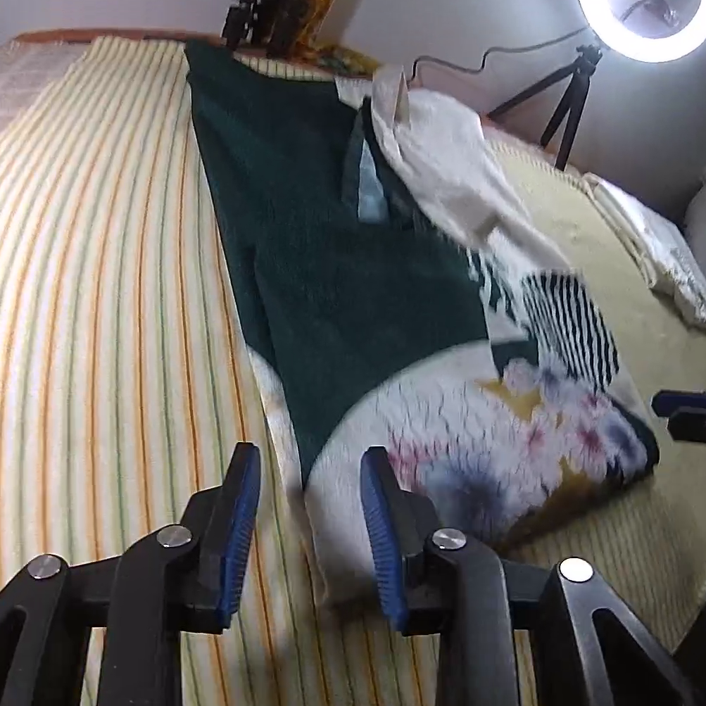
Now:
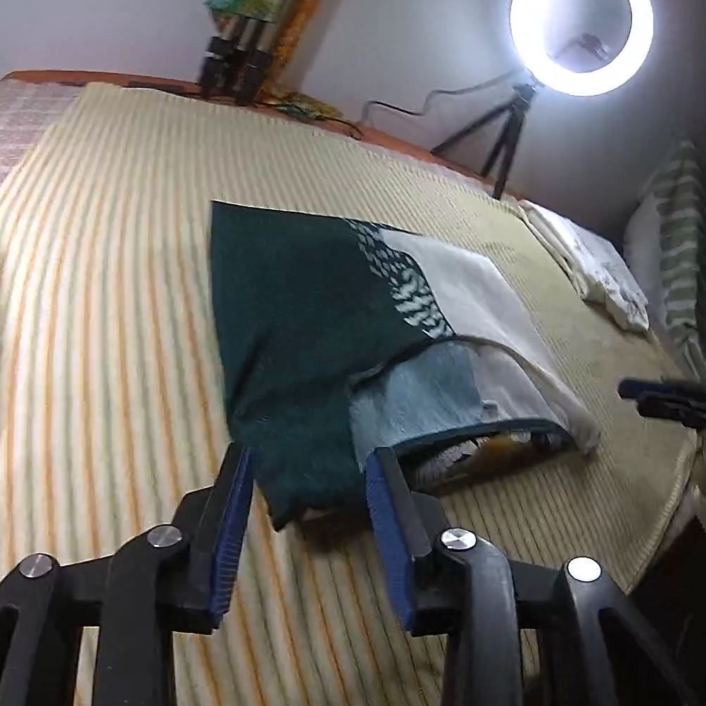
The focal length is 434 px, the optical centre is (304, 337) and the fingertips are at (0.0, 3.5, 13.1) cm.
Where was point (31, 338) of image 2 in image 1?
out of view
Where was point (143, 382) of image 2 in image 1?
[116, 405]
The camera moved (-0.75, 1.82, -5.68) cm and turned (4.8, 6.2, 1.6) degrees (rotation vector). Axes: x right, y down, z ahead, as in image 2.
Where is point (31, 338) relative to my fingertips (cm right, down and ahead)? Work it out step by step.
In image 1: out of view, so can't triangulate
Estimated depth ≈ 17.8 cm
Right of the camera ≈ -13.1 cm
Down from the camera ≈ 0.1 cm
From the fingertips = (right, down, depth) - fingertips = (-13.1, 0.1, 17.8) - (0.0, 3.5, 13.1) = (-13.1, -3.4, 4.7) cm
Between the fingers? no
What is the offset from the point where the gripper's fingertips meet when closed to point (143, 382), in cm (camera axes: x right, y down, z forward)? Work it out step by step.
In image 1: (116, 405)
Lens distortion: significant, but it mostly cancels in the depth
With the camera's turn undone = (116, 405) rotated by (-4.8, -6.2, -1.6) degrees = (56, 454)
Disparity in x = 56 - 143 = -87 px
Pixels from centre = 56 - 304 = -248 px
Depth = (focal length × move right - pixels from centre × move ahead) / disparity = (434 × (-0.75) - (-248) × (-5.68)) / (-87) = (-325.5 - 1408.64) / (-87) = -1734.14 / (-87) = 19.9 cm
Right of the camera ≈ -7.9 cm
Down from the camera ≈ 2.2 cm
From the fingertips = (right, down, depth) - fingertips = (-7.9, 2.2, 19.9) - (0.0, 3.5, 13.1) = (-7.9, -1.3, 6.8) cm
Between the fingers? no
